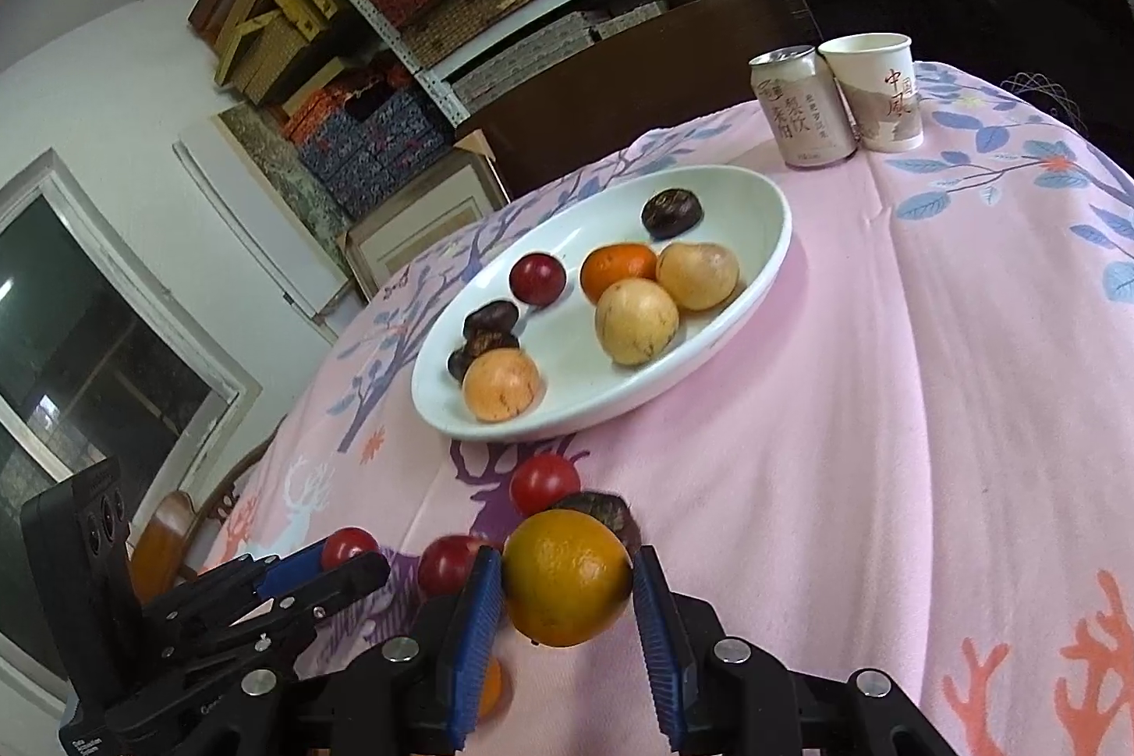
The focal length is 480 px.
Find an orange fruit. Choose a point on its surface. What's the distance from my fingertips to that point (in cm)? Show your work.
Where the fingertips would meet: pixel (573, 571), depth ≈ 12.9 cm
Orange fruit: pixel (563, 569), depth ≈ 11.4 cm
Forward = object depth − fingertip depth = 11.4 − 12.9 = -1.5 cm
Right of the fingertips ≈ -0.2 cm
Down from the fingertips ≈ -0.5 cm
Total distance = √(forward² + right² + down²) = √((-1.5)² + (-0.2)² + (-0.5)²) = 1.6 cm
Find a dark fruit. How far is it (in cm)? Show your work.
Pixel: (536, 278)
Edges: (509, 279), (565, 279)
Size in pixels = 565 − 509 = 56 px
Actual size ≈ 3.9 cm
Distance from the camera = focal length × actual size / size in pixels = 480 × 3.9 / 56 = 33.4 cm
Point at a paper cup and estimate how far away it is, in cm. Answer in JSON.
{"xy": [892, 129], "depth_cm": 23.0}
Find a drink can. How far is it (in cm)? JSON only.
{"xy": [792, 80], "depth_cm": 23.8}
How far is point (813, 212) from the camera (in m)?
0.253
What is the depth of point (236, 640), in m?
0.138
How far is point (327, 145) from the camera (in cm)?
124.5
